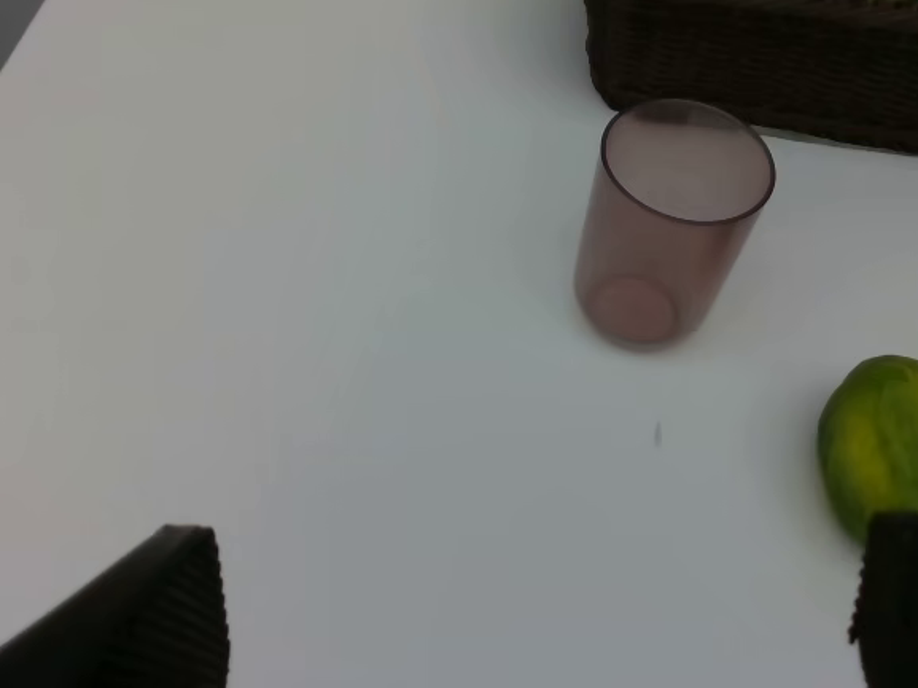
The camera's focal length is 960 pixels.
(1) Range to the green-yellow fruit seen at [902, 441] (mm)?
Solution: 360mm.
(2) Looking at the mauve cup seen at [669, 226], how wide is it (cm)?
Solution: 6.6cm wide.
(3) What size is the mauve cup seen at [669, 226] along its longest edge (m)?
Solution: around 0.108m
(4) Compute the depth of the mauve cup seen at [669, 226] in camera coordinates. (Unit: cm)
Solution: Somewhere near 35.5cm.
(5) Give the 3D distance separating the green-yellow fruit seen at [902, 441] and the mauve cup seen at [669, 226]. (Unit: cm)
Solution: Around 11.8cm, point to point.
